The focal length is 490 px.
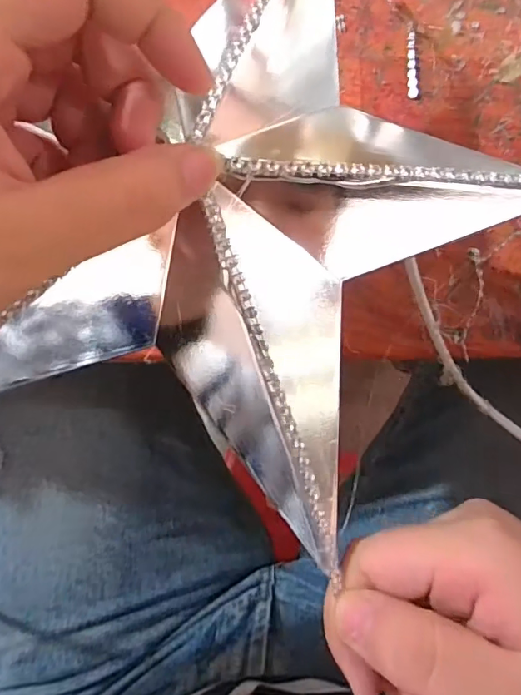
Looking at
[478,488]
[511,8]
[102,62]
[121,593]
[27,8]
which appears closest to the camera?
[27,8]

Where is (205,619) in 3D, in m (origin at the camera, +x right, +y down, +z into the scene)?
(-0.031, 0.179, 0.382)

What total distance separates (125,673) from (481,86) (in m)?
0.427

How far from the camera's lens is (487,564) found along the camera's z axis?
155 millimetres

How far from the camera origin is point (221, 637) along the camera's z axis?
14.05 inches

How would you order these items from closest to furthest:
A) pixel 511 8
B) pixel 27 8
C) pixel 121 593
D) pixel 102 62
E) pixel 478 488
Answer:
pixel 27 8 < pixel 102 62 < pixel 511 8 < pixel 478 488 < pixel 121 593

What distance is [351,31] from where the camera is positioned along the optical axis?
0.800 ft

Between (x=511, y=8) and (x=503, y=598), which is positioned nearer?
(x=503, y=598)

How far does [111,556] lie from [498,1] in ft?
1.411

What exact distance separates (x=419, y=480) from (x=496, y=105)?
0.886 ft

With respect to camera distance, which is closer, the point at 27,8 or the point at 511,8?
the point at 27,8

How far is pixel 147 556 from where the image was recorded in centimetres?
38.6

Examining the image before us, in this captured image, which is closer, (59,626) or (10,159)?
(10,159)

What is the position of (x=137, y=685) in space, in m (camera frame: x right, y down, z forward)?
(-0.069, 0.205, 0.366)

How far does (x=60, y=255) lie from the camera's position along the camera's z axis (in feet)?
0.416

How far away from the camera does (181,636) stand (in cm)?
37.9

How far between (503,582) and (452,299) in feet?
0.426

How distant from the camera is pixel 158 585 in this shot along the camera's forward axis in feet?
1.264

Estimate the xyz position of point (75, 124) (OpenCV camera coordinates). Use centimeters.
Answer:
(-5.5, -7.0, 15.2)

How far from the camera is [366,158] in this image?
0.158 metres

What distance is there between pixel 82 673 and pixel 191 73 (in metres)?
0.372

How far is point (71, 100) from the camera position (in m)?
0.150

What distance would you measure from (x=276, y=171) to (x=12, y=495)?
308 mm
